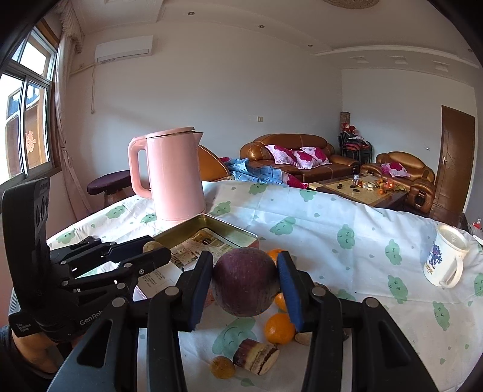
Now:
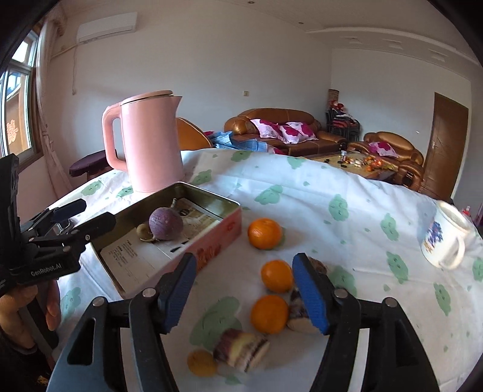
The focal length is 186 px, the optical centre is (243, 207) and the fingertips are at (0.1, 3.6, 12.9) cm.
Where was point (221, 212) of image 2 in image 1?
[240, 242]
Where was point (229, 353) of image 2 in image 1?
[246, 358]
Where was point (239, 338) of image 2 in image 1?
[255, 346]
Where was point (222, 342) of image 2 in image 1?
[240, 349]
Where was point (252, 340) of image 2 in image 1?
[265, 348]
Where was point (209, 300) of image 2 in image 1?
[230, 318]
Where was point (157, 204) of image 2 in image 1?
[182, 233]
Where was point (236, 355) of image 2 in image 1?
[251, 360]
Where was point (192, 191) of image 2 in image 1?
[214, 222]
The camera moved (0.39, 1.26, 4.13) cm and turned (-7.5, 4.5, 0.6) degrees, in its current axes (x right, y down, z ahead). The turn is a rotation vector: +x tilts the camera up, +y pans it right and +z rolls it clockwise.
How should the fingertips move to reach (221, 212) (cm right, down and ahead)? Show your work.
In image 1: (240, 242)
Lens distortion: small
Without the rotation = (240, 242) rotated by (7.5, -4.5, -0.6) degrees = (226, 217)
Parallax in x = 226 − 221 = 5 px, too small to triangulate
Depth ≈ 30.5 cm
Right of the camera = (x − centre x) × depth / focal length = (221 − 243) × 30.5 / 186 = -3.6 cm
Down from the camera = (y − centre y) × depth / focal length = (212 − 207) × 30.5 / 186 = 0.8 cm
Offset = (right, down, depth) − fingertips = (-3.6, 0.8, 30.5) − (0.1, 3.6, 12.9) = (-3.7, -2.8, 17.6) cm
Between the fingers? no
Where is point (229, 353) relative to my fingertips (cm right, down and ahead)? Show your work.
In image 1: (246, 358)
Lens distortion: too large to triangulate
Depth ≈ 11.2 cm
Right of the camera ≈ -1.1 cm
Down from the camera ≈ 11.4 cm
Offset = (right, down, depth) − fingertips = (-1.1, 11.4, 11.2) − (0.1, 3.6, 12.9) = (-1.2, 7.8, -1.7) cm
Between the fingers? no
